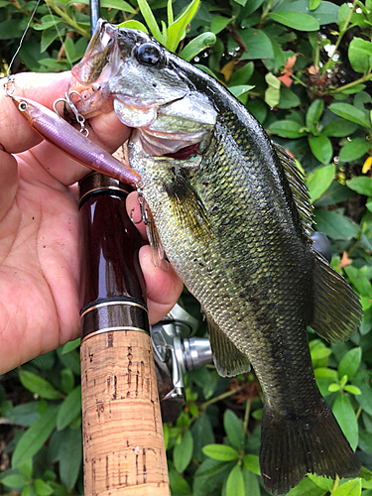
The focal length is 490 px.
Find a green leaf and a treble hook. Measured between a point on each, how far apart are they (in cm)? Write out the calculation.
Green leaf: pixel (35, 436), depth ~ 23.3 cm
Treble hook: pixel (73, 110), depth ~ 16.6 cm
Difference across the image ~ 14.2 cm
Depth difference = 23.3 - 16.6 = 6.7 cm
Distance = sqrt(difference across the image**2 + depth difference**2) = sqrt(14.2**2 + 6.7**2) = 15.7 cm
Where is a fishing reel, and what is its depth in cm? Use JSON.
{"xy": [177, 357], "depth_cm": 21.4}
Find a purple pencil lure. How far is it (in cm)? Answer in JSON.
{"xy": [73, 141], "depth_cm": 16.2}
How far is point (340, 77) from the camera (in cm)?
28.8
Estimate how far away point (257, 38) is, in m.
0.24
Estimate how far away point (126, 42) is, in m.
0.16
